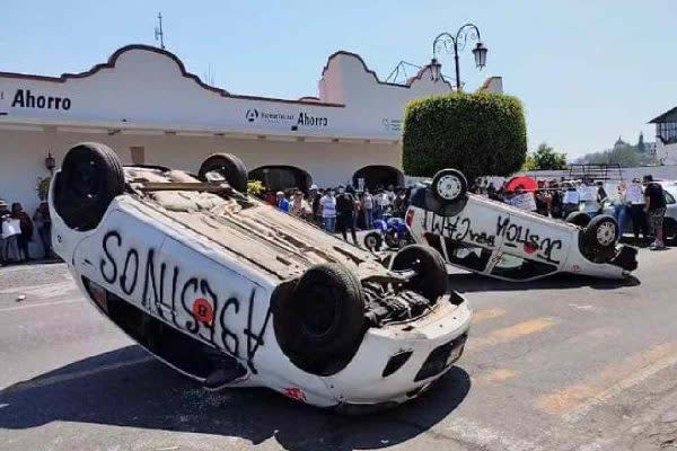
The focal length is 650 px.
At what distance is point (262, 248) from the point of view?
4.93 metres

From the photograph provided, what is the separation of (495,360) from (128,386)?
3127 mm

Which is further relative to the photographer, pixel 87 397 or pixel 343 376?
pixel 87 397

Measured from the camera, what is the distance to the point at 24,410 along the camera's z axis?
4766 mm

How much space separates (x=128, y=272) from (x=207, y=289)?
29.8 inches

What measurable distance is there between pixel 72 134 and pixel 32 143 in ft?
3.50

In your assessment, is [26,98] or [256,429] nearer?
[256,429]

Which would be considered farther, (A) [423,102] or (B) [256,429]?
(A) [423,102]

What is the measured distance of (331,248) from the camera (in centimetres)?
554

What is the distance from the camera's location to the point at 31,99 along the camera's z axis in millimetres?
16641

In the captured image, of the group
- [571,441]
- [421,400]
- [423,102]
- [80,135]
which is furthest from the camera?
[423,102]

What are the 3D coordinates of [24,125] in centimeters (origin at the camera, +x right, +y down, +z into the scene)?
(-790, -251, 1641)

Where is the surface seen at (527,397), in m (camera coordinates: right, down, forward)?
(1.39, 1.27, 4.82)

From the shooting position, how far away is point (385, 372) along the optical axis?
162 inches

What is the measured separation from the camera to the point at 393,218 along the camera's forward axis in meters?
15.8

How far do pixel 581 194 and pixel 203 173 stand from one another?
16456 mm

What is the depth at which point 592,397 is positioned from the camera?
480 cm

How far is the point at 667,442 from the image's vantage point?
3986 mm

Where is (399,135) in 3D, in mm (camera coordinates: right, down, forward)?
(2358, -3440, 25031)

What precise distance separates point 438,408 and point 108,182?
9.88 feet

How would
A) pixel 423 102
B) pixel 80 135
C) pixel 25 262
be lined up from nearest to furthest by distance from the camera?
pixel 25 262 < pixel 80 135 < pixel 423 102

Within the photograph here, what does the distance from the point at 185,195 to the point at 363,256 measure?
1.63 metres

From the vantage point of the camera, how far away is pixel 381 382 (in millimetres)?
4145
